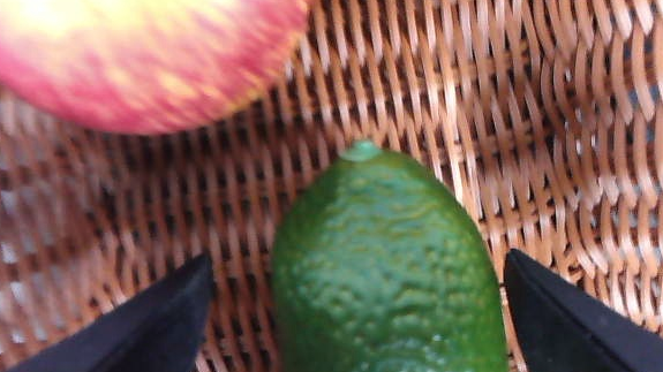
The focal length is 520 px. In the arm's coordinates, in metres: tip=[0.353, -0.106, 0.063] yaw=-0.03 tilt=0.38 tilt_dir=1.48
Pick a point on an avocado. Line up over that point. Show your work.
Avocado: at (386, 295)
Where the gripper would land: (364, 266)
Error right in the image ≈ 0.004 m
Error up in the image ≈ -0.002 m
Image right, in the arm's axes = (cos(yaw), sin(yaw)) = (cos(-0.03), sin(-0.03)) = (1.000, -0.030)
Image up, in the arm's axes = (-sin(yaw), cos(yaw)) = (0.030, 1.000)
Move = error right × image right + error up × image up = 0.004 × (1.000, -0.030) + (-0.002) × (0.030, 1.000) = (0.004, -0.002) m
Target = tip + move = (0.353, -0.106) + (0.004, -0.002) = (0.357, -0.108) m
Distance to move = √(0.004² + (-0.002)²) = 0.004 m
Lined up before moving (within 0.02 m)? 0.004 < 0.02, so yes
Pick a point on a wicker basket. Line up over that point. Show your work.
Wicker basket: at (558, 96)
Where the gripper would land: (364, 266)
Error right in the image ≈ 0.059 m
Error up in the image ≈ 0.043 m
Image right, in the arm's axes = (cos(yaw), sin(yaw)) = (cos(-0.03), sin(-0.03)) = (1.000, -0.030)
Image up, in the arm's axes = (-sin(yaw), cos(yaw)) = (0.030, 1.000)
Move = error right × image right + error up × image up = 0.059 × (1.000, -0.030) + 0.043 × (0.030, 1.000) = (0.060, 0.041) m
Target = tip + move = (0.353, -0.106) + (0.060, 0.041) = (0.413, -0.065) m
Distance to move = √(0.060² + 0.041²) = 0.073 m
Lined up before moving (within 0.02 m)? 0.073 ≥ 0.02, so no
